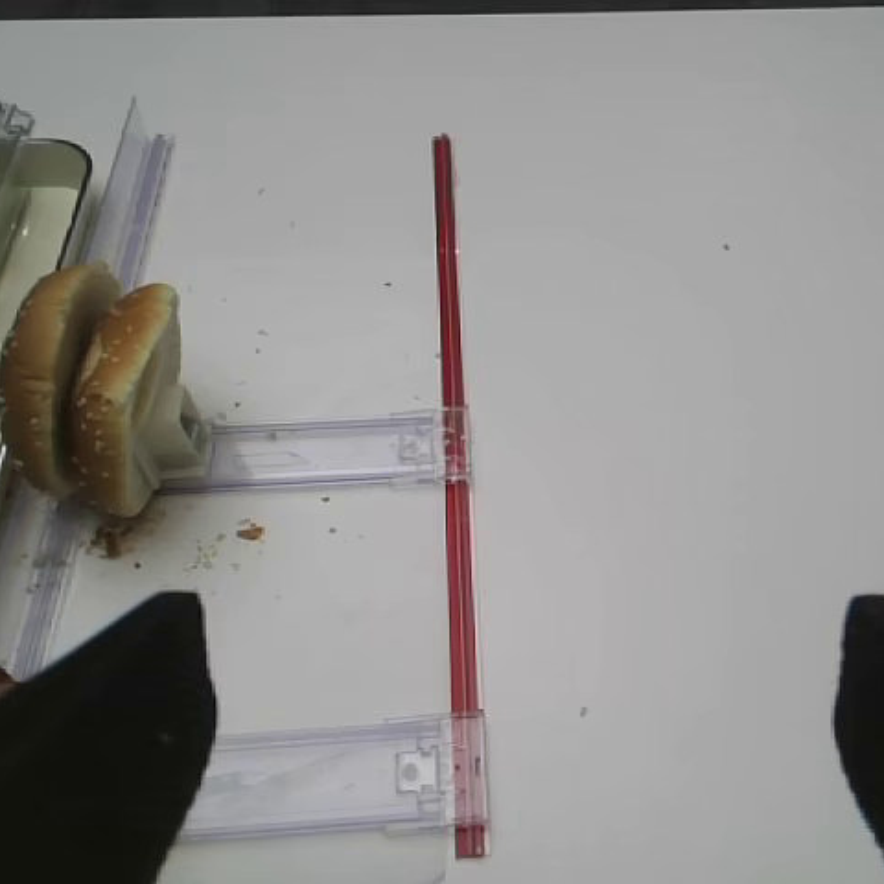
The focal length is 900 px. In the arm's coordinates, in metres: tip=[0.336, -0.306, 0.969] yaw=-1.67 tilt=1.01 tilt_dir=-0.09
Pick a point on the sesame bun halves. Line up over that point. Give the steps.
Sesame bun halves: at (85, 387)
Where the gripper would land: below the image
Gap right in the image ≈ -0.157 m
Gap up in the image ≈ 0.153 m
Image right, in the arm's axes = (cos(yaw), sin(yaw)) = (cos(-1.67), sin(-1.67)) = (-0.099, -0.995)
Image up, in the arm's axes = (-sin(yaw), cos(yaw)) = (0.995, -0.099)
Move = gap right × image right + gap up × image up = -0.157 × (-0.099, -0.995) + 0.153 × (0.995, -0.099) = (0.168, 0.141) m
Target = tip + move = (0.336, -0.306) + (0.168, 0.141) = (0.504, -0.165) m
Length of the move = √(0.168² + 0.141²) = 0.219 m
Lined up before moving (within 0.02 m)? 0.219 ≥ 0.02, so no
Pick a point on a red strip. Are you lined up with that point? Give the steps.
Red strip: at (455, 490)
Where the gripper would land: below the image
Gap right in the image ≈ -0.032 m
Gap up in the image ≈ 0.163 m
Image right, in the arm's axes = (cos(yaw), sin(yaw)) = (cos(-1.67), sin(-1.67)) = (-0.099, -0.995)
Image up, in the arm's axes = (-sin(yaw), cos(yaw)) = (0.995, -0.099)
Move = gap right × image right + gap up × image up = -0.032 × (-0.099, -0.995) + 0.163 × (0.995, -0.099) = (0.165, 0.016) m
Target = tip + move = (0.336, -0.306) + (0.165, 0.016) = (0.501, -0.290) m
Length of the move = √(0.165² + 0.016²) = 0.166 m
Lined up (within 0.02 m)? 0.166 ≥ 0.02, so no
